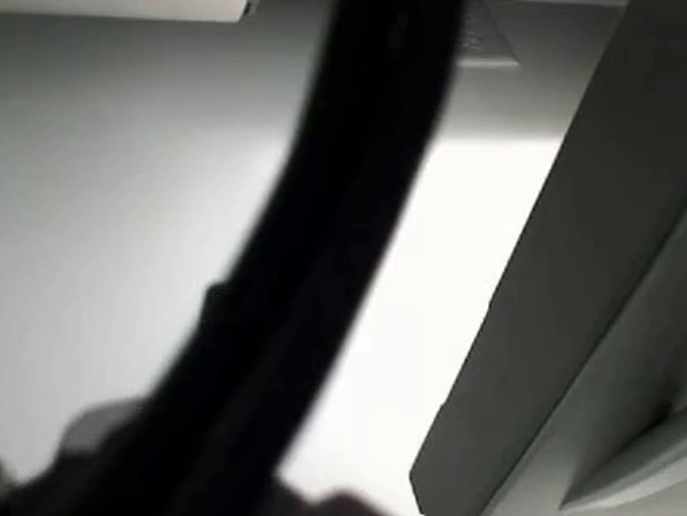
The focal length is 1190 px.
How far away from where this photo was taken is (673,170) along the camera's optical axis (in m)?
0.41

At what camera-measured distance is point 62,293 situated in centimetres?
80.4

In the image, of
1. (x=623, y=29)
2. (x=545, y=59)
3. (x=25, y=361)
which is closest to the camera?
(x=623, y=29)

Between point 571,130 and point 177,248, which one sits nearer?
point 571,130

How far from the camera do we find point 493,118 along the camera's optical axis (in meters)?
1.00

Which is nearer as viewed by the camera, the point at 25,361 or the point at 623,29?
the point at 623,29

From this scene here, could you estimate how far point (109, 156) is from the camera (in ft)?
2.90

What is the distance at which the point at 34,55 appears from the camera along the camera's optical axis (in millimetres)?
934

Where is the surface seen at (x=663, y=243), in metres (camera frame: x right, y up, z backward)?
(0.113, 0.005, -0.419)

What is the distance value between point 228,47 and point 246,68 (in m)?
0.03

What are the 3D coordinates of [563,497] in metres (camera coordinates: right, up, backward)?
(0.101, -0.109, -0.548)

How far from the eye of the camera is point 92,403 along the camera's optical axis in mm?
756

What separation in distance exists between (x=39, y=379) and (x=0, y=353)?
0.03 meters

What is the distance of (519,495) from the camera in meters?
0.54

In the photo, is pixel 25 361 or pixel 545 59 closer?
pixel 25 361

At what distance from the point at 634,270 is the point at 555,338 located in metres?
0.06

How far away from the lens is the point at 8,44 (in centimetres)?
93.6

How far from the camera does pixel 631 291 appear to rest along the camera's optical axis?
0.44m

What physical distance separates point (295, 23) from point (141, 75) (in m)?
0.15

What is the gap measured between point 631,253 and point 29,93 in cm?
60.2

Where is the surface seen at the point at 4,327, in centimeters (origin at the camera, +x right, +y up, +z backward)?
(-22.2, -4.5, -78.1)

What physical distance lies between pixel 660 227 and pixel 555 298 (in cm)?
7.9

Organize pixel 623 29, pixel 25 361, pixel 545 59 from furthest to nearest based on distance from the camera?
pixel 545 59 > pixel 25 361 > pixel 623 29
